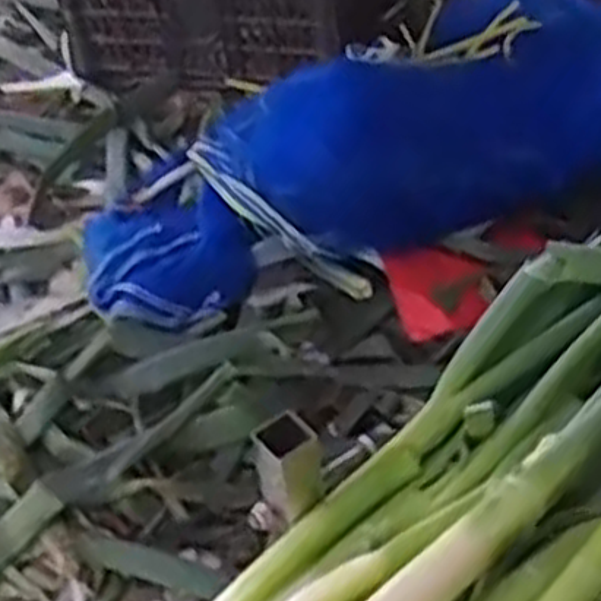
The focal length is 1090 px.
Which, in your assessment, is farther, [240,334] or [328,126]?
[328,126]

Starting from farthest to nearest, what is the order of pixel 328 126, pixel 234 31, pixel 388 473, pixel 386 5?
pixel 386 5 > pixel 234 31 > pixel 328 126 > pixel 388 473

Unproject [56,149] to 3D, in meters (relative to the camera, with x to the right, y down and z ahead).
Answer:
(-0.343, -0.212, 1.550)

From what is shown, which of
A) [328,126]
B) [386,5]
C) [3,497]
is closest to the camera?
[3,497]

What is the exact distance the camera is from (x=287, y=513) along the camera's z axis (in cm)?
58.6

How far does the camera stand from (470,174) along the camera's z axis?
4.877 feet

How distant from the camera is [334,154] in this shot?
1.453m

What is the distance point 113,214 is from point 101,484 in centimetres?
46.9

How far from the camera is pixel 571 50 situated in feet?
5.003

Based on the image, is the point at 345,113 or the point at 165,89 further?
the point at 165,89

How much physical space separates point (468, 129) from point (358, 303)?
1.236ft

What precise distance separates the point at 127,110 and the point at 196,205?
34.4 centimetres

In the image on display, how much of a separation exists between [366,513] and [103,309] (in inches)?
26.31

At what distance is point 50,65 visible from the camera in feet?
5.720

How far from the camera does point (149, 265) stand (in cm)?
121.9

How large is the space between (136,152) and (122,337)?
42.5cm

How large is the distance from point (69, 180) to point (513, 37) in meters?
0.649

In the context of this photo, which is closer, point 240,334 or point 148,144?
point 240,334

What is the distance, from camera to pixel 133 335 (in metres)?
1.188

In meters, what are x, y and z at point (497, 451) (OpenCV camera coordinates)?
(0.105, 0.080, 0.576)

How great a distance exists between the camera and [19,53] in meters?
1.778

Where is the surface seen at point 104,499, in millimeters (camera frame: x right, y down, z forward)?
(-182, 185, 1030)

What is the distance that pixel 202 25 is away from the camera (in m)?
1.626
